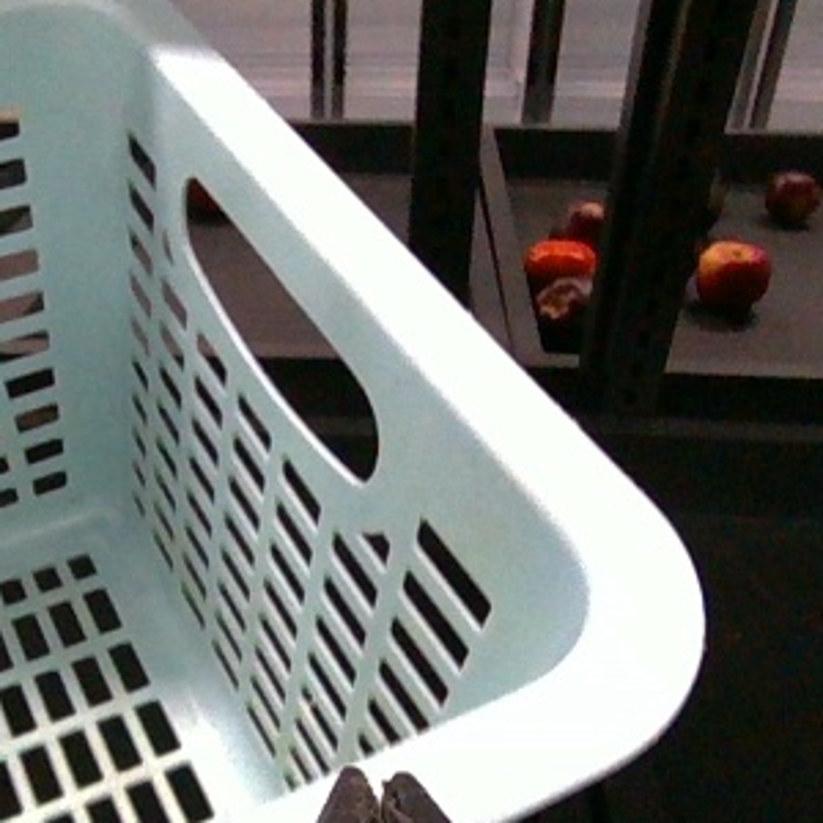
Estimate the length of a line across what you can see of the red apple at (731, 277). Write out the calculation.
Actual size ≈ 7.9 cm
Endpoints: (718, 311), (746, 242)
Size in pixels = sqrt((746 - 718)^2 + (311 - 242)^2) = 74 px
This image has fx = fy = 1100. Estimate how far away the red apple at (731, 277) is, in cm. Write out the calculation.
Distance from the camera = focal length * actual size / size in pixels = 1100 * 7.9 / 74 = 117.4 cm
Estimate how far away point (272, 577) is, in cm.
30.5
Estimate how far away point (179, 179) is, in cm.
29.4
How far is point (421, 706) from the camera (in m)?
0.243
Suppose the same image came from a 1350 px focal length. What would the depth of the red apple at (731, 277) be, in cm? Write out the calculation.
Distance from the camera = focal length * actual size / size in pixels = 1350 * 7.9 / 74 = 144.1 cm
